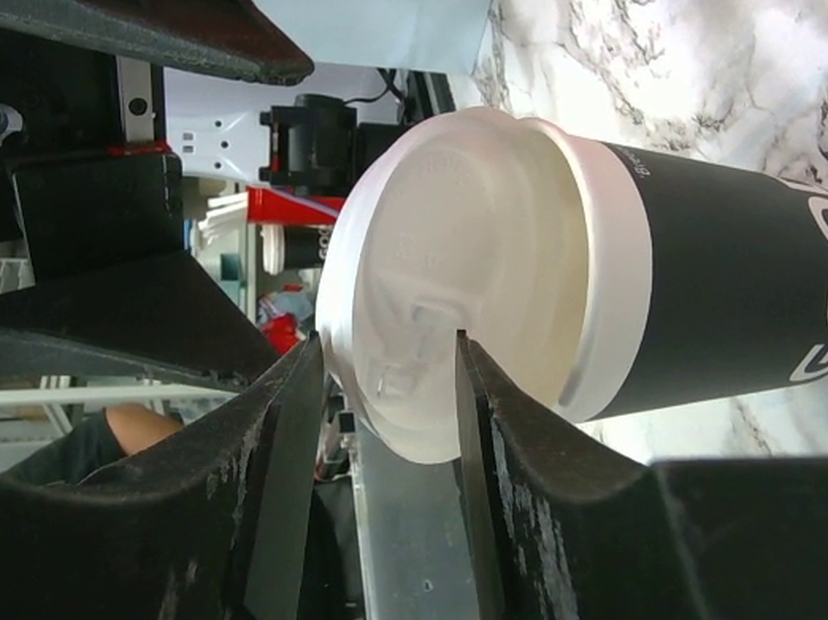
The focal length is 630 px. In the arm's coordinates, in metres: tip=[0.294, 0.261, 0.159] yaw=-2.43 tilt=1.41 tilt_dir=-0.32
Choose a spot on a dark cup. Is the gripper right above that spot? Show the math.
Dark cup: pixel (728, 283)
Going straight down, the gripper lands at: (389, 351)
Error right in the picture: about 0.027 m
Error up in the picture: about 0.015 m
Picture right, in the arm's axes = (cos(yaw), sin(yaw)) = (cos(-2.43), sin(-2.43)) = (-0.757, -0.653)
Picture up, in the arm's axes = (-sin(yaw), cos(yaw)) = (0.653, -0.757)
Move = error right * picture right + error up * picture up = 0.027 * (-0.757, -0.653) + 0.015 * (0.653, -0.757) = (-0.011, -0.029) m
New position = tip + move = (0.294, 0.261) + (-0.011, -0.029) = (0.283, 0.232) m
Distance to move = sqrt((-0.011)^2 + (-0.029)^2) = 0.031 m
Lined up (within 0.02 m)? 0.031 >= 0.02, so no
